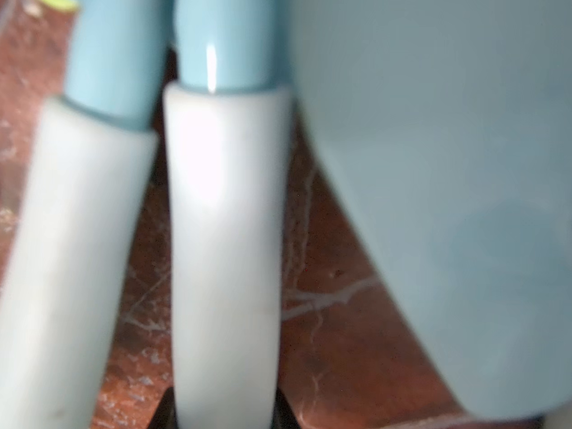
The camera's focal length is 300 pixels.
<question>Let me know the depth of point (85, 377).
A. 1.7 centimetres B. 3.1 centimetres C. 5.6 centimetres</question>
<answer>C</answer>
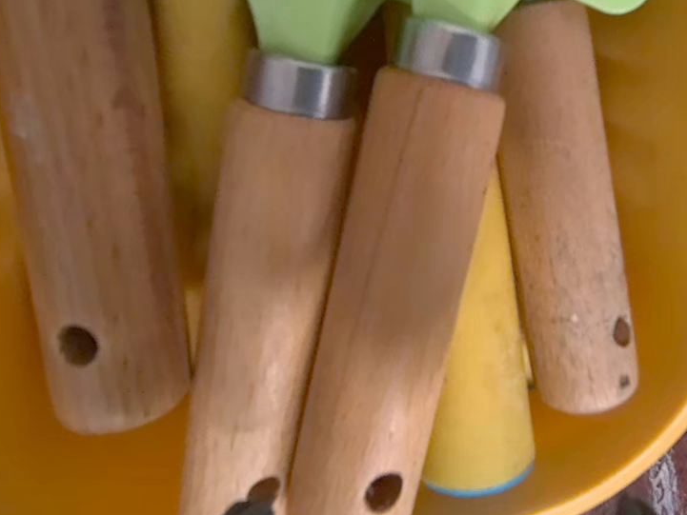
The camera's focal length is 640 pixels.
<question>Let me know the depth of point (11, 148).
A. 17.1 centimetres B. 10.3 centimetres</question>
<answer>B</answer>
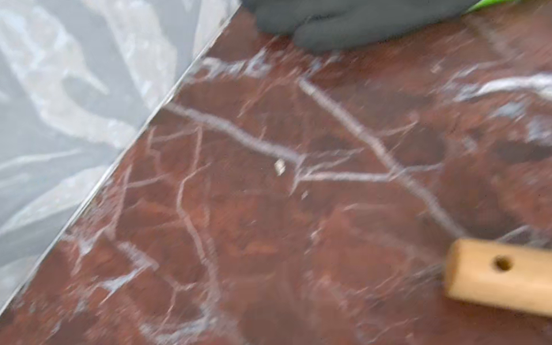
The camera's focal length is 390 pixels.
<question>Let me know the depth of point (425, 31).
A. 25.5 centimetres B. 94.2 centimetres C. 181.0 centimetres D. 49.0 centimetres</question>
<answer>A</answer>
